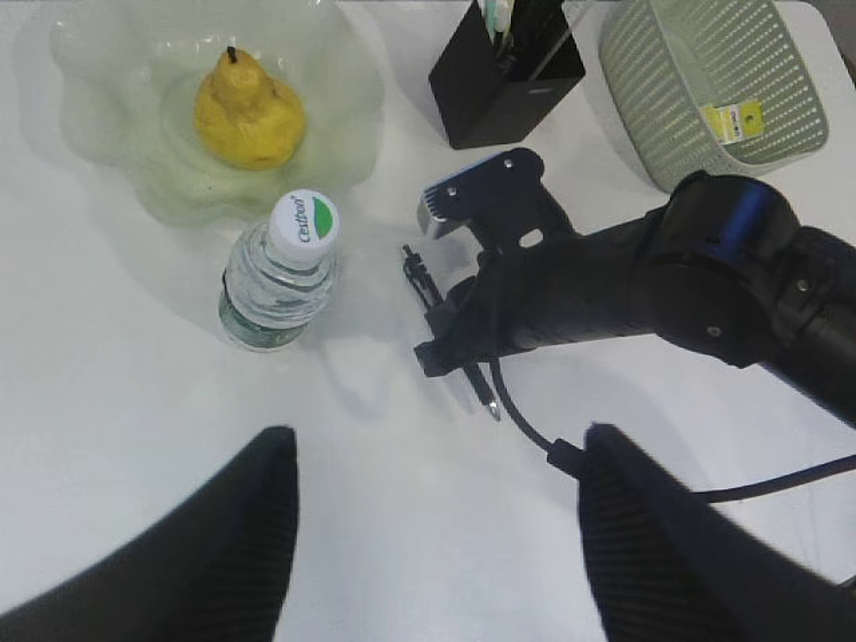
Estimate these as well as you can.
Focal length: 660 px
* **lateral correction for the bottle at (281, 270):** Left
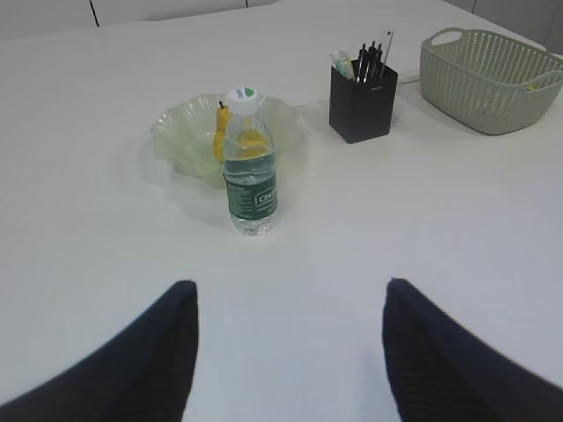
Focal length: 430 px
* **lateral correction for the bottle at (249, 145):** Left
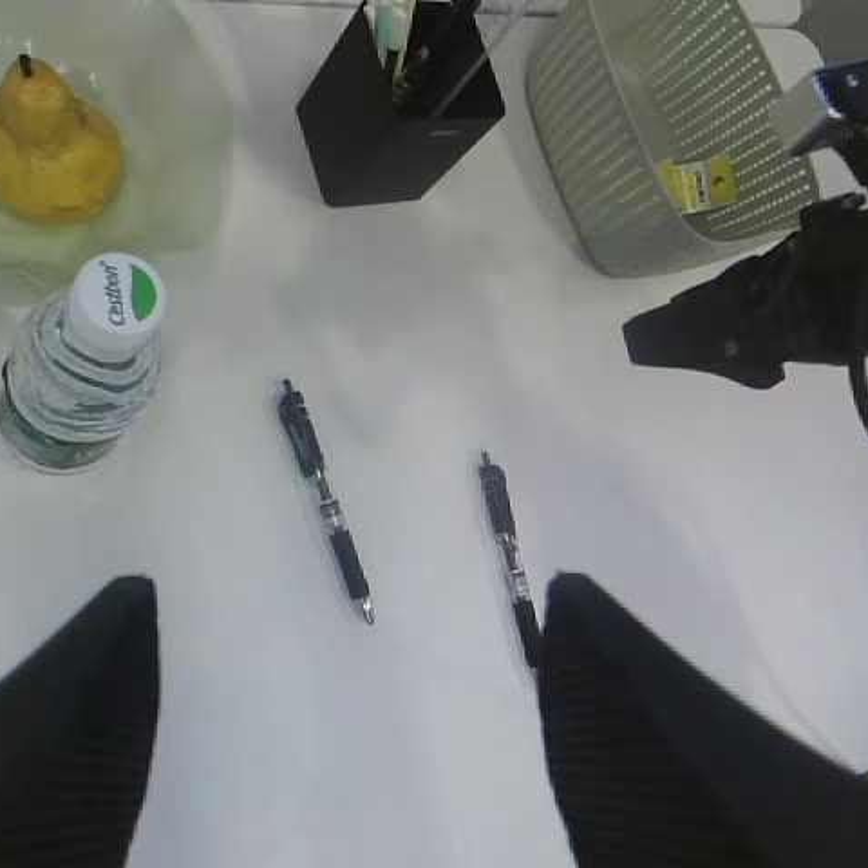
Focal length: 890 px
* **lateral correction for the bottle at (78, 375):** Left
